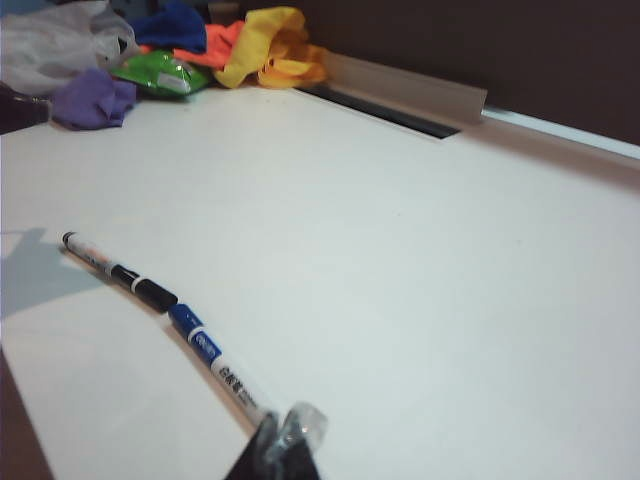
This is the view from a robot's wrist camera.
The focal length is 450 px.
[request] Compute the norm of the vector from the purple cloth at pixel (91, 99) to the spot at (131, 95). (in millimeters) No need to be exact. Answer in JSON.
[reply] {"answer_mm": 82}
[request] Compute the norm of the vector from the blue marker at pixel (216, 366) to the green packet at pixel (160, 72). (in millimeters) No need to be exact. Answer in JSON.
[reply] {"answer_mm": 656}
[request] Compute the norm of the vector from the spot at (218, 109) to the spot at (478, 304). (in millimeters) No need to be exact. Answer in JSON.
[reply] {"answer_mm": 571}
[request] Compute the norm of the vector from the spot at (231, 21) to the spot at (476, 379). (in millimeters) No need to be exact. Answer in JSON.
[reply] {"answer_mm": 1049}
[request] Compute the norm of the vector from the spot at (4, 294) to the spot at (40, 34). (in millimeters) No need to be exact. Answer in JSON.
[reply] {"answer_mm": 524}
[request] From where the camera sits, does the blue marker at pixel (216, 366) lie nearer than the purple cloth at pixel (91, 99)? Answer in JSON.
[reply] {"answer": true}
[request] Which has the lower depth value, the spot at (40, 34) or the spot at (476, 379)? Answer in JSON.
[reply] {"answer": "spot at (476, 379)"}
